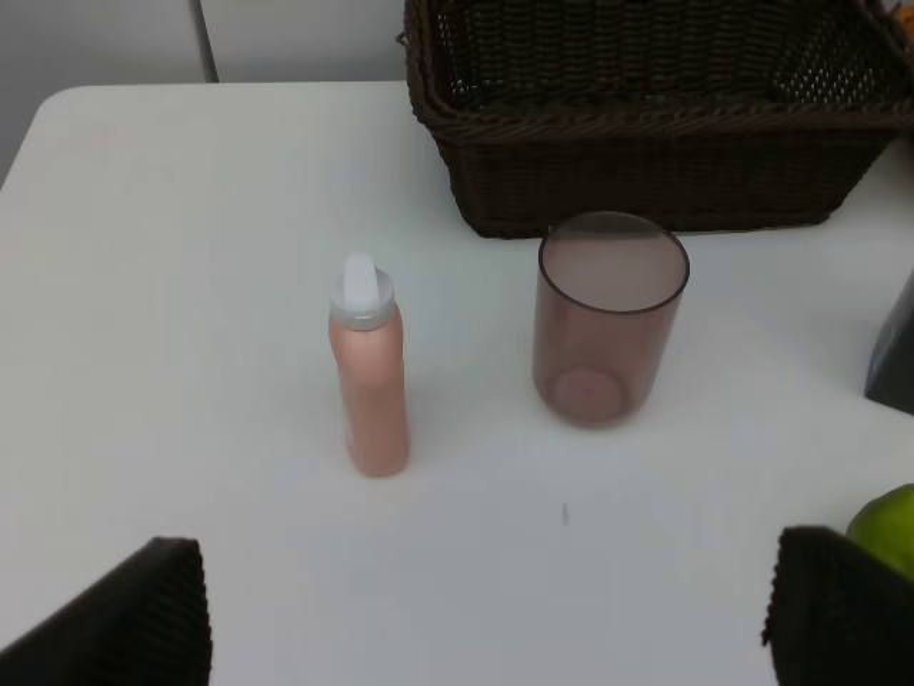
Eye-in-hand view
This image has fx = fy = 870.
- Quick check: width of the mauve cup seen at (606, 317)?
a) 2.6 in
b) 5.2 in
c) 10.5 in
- a)
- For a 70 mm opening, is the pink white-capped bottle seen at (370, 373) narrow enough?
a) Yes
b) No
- a)
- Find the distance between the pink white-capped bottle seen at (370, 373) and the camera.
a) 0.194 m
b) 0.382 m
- b)
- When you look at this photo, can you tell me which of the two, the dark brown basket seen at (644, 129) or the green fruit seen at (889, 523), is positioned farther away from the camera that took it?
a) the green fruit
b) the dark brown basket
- b)
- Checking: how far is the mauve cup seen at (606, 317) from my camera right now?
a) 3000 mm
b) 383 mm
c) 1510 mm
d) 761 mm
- b)
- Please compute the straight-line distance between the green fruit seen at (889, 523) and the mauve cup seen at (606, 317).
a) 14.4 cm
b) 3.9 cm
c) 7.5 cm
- a)
